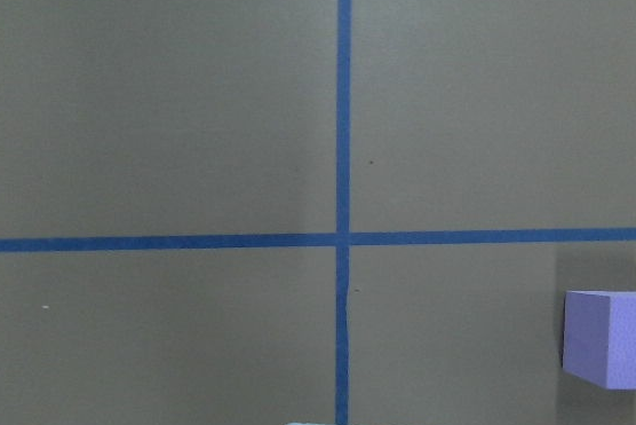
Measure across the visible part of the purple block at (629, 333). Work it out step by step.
Actual size ≈ 6.3 cm
Edges: (628, 389), (631, 292)
Size in pixels = sqrt((631 - 628)^2 + (389 - 292)^2) = 97 px
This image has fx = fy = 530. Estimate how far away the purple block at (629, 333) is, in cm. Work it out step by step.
Distance = focal length * actual size / size in pixels = 530 * 6.3 / 97 = 34.4 cm
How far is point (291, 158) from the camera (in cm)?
38.5
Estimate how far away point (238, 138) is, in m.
0.382
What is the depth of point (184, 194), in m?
0.381
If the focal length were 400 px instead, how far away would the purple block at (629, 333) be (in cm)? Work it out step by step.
Distance = focal length * actual size / size in pixels = 400 * 6.3 / 97 = 26.0 cm
